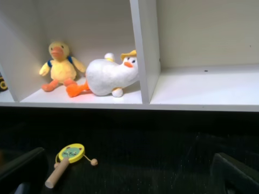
**Estimate depth: the spot at column 135, row 119. Round it. Tell me briefly.**
Estimated at 44 centimeters.

**Can you tell how far the rattle drum at column 68, row 159 is from the camera? Round it. Tell me briefly.**
33 centimeters from the camera.

**Which one's nearer, the shelf at column 240, row 85 or the spot at column 251, row 45? Tell me briefly.**
Pretty sure it's the shelf at column 240, row 85.

**Between the spot at column 15, row 131 and the spot at column 126, row 90, what's closest to the camera? Tell me briefly.**
The spot at column 126, row 90.

**Could you estimate how far the spot at column 254, row 138 is from the camera? Round it. Tell me briefly.**
Roughly 33 centimeters from the viewpoint.

